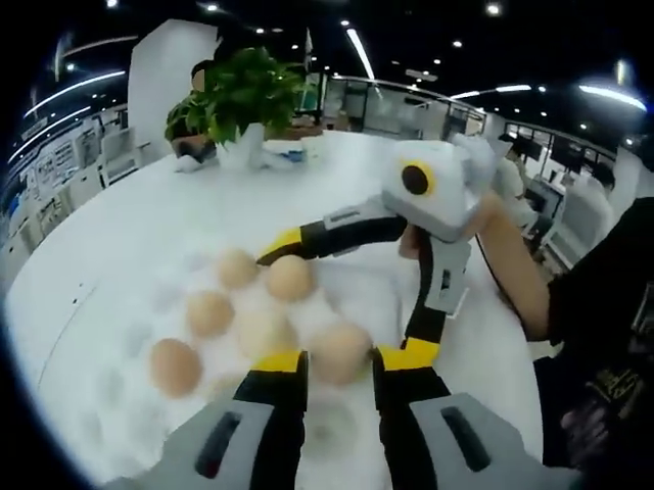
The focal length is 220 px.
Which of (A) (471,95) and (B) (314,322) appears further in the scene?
(A) (471,95)

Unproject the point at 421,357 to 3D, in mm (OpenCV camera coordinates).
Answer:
(42, 53, 89)

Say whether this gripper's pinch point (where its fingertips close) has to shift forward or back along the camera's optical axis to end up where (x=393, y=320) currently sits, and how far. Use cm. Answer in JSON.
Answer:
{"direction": "forward", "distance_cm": 3.9}

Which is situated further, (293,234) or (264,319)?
(293,234)

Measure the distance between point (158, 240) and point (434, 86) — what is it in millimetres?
6152

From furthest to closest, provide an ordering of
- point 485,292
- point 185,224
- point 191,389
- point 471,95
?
point 471,95 > point 185,224 > point 485,292 > point 191,389

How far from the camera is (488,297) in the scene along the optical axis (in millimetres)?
232

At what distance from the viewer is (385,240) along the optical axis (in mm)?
200

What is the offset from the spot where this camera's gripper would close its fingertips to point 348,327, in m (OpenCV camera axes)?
(0.011, 0.001, 0.010)

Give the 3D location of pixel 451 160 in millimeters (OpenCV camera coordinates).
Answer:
(75, -57, 117)

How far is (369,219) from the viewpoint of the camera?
0.190 m

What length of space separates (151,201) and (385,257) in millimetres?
509

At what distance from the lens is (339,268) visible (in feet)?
0.668

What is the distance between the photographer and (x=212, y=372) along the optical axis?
0.109 meters

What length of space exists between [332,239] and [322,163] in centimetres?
48.9

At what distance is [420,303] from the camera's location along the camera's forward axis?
0.129 meters

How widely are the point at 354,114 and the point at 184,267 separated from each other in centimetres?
574.9

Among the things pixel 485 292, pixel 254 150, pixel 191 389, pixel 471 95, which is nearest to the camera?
pixel 191 389

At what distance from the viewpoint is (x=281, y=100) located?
42.8cm

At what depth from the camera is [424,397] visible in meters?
0.061

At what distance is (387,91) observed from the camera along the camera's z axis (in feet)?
14.053

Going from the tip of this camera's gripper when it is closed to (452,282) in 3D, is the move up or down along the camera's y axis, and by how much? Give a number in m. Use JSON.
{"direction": "up", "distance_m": 0.027}

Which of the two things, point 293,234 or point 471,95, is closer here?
point 293,234

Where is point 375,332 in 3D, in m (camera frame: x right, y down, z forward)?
(0.030, 0.063, 0.152)

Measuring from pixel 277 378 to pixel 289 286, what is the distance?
0.300ft

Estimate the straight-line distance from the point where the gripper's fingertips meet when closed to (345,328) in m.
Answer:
0.013

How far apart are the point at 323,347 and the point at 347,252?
0.109 metres
